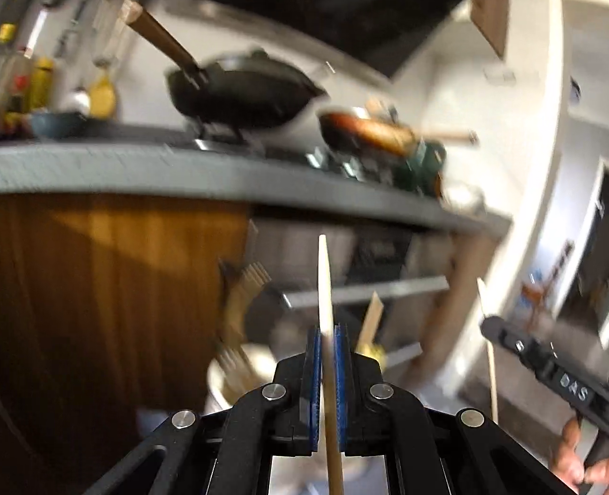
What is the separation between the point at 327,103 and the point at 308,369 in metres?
1.092

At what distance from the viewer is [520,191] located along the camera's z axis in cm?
91.0

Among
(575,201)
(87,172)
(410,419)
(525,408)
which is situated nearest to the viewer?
(410,419)

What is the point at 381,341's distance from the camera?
0.721 meters

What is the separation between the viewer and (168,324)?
383 millimetres

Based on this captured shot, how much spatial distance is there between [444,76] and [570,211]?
8.583 feet

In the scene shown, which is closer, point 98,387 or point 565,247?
point 98,387

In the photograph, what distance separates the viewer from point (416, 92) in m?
1.209

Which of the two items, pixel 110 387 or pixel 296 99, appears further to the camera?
pixel 296 99

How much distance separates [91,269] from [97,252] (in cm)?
2.5

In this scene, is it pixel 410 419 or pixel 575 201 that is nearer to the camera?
pixel 410 419

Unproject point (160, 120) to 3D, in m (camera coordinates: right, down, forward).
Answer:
(-0.431, -0.376, 0.735)

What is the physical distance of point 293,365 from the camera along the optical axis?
95 millimetres

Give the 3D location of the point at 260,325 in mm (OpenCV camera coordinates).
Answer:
(-76, 132, 481)

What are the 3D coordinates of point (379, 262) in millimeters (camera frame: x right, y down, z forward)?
(154, 30, 593)

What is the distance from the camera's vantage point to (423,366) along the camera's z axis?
98.3cm

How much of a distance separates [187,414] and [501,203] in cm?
125.5

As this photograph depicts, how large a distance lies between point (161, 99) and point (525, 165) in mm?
1299

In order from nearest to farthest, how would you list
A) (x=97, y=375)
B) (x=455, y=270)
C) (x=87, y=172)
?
(x=87, y=172) < (x=97, y=375) < (x=455, y=270)

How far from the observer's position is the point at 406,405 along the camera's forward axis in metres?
0.068

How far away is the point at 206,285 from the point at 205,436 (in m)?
0.353

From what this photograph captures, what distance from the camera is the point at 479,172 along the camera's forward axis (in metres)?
1.061

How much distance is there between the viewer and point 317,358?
3.87 inches
